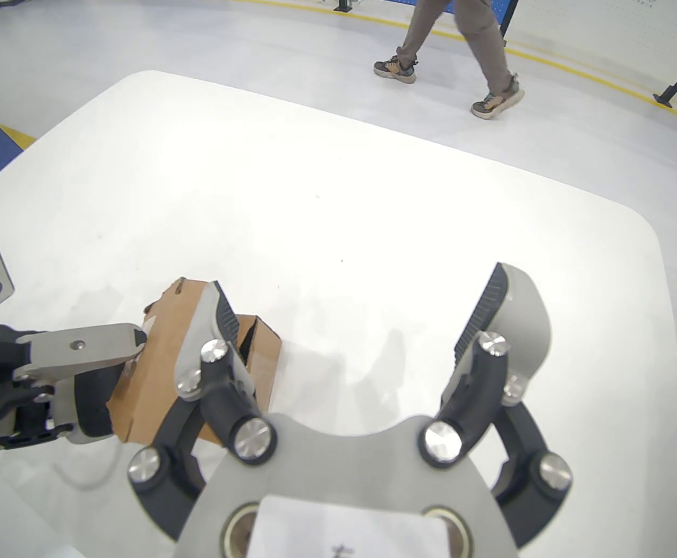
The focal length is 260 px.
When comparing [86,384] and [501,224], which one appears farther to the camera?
[501,224]

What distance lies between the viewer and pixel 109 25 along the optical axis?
2130 mm

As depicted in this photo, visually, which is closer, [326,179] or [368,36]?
[326,179]

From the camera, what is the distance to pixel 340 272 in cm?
29.1

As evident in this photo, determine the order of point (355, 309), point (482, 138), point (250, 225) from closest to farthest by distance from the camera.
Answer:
point (355, 309), point (250, 225), point (482, 138)

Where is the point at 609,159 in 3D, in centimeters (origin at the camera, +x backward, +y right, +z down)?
(-142.7, 168.5, -73.2)

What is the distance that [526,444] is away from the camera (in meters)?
0.072

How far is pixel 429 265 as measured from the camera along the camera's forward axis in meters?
0.298

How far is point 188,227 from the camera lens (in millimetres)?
312

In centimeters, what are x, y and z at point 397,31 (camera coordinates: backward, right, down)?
(-212.7, 55.4, -228.2)

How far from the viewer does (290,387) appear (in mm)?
239

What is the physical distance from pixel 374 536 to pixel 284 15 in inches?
135.15

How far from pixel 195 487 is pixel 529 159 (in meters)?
1.910

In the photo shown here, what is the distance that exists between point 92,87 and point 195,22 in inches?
48.44

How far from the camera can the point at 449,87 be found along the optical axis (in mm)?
1726

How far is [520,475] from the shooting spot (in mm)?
66

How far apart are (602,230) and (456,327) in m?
0.275

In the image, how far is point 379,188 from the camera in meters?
0.348

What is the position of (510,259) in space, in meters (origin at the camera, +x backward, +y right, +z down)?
(-0.304, 0.208, -0.025)

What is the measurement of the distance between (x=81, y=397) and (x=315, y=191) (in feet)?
0.993

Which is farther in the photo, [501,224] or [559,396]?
[501,224]

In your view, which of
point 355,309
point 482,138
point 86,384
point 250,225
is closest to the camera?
point 86,384

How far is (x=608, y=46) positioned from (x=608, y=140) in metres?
0.991
